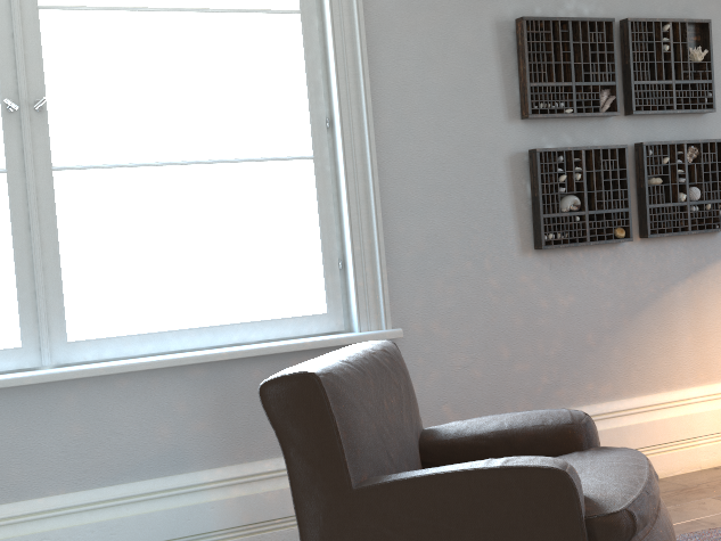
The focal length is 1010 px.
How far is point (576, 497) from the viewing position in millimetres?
2314

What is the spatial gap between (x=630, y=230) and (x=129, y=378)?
7.23ft

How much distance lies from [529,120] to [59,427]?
7.31ft

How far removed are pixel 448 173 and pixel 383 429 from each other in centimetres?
159

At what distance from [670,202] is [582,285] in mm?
560

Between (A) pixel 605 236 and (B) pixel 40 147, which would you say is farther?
(A) pixel 605 236

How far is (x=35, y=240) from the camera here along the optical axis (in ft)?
11.1

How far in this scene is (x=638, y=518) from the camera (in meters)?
2.35

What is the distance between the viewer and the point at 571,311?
4.28m

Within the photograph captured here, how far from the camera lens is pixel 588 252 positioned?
4.33m

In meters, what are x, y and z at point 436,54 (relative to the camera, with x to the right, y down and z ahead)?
(0.30, -0.87, 4.04)

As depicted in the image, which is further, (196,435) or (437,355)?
(437,355)

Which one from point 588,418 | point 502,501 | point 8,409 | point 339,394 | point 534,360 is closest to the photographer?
point 502,501

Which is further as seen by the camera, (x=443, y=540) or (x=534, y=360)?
(x=534, y=360)

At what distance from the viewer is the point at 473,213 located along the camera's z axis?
13.4 feet

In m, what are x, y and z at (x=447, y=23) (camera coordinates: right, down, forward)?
(0.35, -1.00, 4.06)

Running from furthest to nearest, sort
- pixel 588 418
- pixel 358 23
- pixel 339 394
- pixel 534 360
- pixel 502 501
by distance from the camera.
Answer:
pixel 534 360
pixel 358 23
pixel 588 418
pixel 339 394
pixel 502 501

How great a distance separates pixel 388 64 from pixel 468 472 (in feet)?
6.65

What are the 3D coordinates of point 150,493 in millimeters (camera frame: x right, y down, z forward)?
(-727, 773, 3492)

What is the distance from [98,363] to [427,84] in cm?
168

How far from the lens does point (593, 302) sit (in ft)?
14.2

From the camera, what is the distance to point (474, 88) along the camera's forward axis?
13.5 feet

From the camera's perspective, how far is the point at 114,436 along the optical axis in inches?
136
